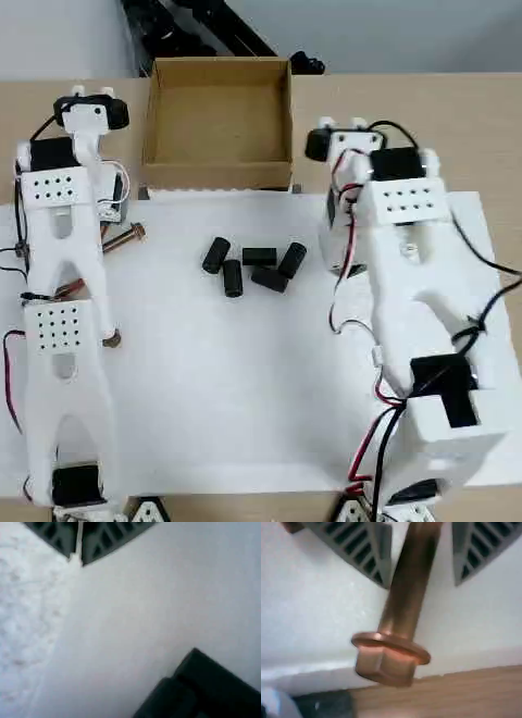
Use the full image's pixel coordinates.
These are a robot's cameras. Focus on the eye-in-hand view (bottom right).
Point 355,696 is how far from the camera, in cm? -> 15
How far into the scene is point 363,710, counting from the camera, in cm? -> 15
